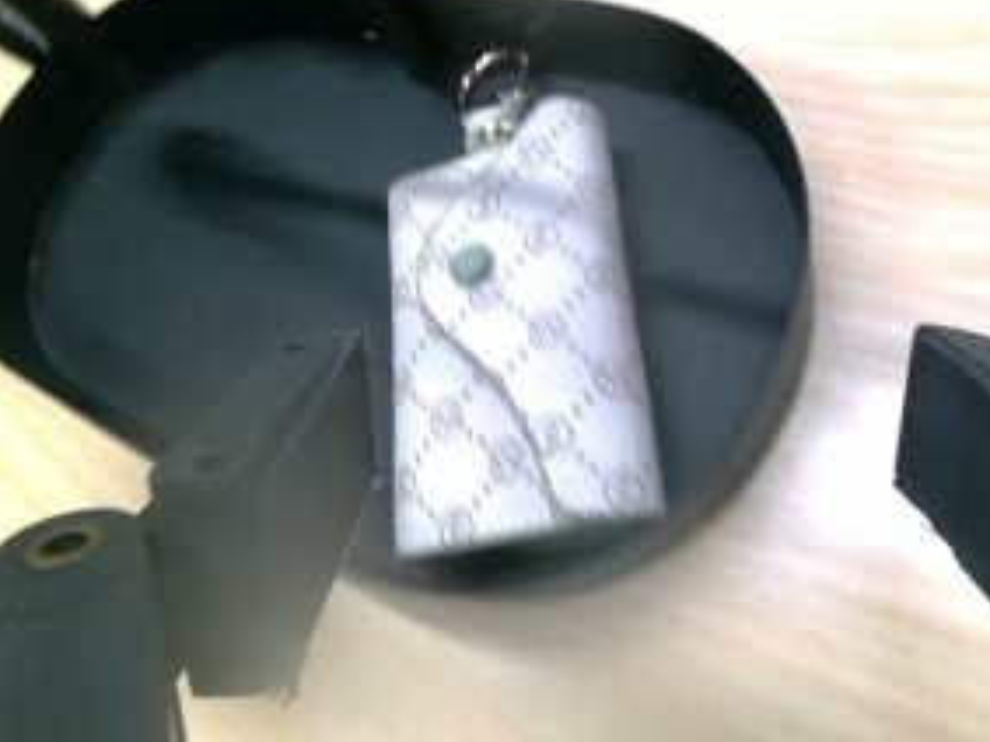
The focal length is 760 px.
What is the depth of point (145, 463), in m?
0.228
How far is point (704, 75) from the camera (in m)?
0.193
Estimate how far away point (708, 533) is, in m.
0.167
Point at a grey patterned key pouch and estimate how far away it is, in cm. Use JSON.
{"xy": [519, 341], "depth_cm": 16.8}
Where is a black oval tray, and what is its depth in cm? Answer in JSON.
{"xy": [785, 341], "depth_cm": 14.8}
